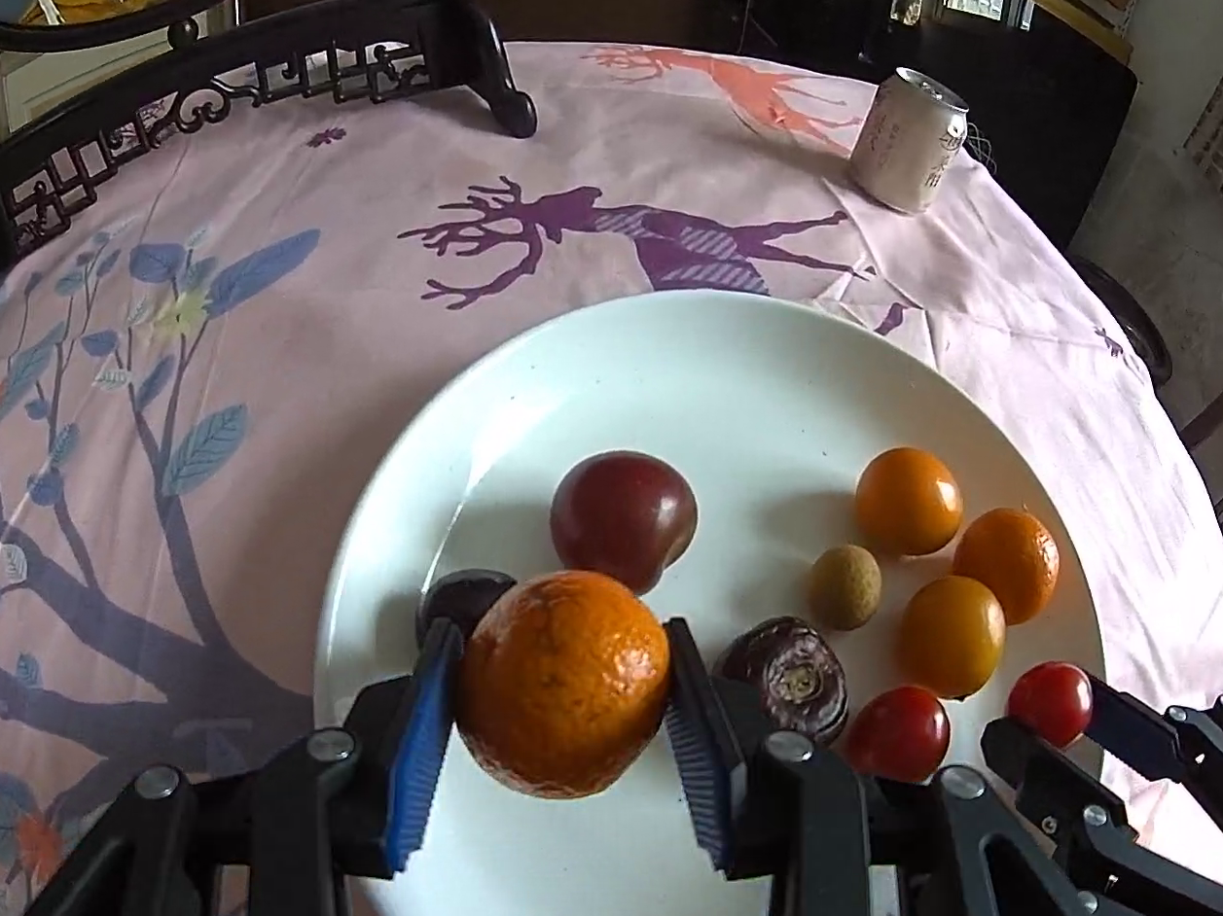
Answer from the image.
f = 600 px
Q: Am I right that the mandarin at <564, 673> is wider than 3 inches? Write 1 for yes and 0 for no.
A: 0
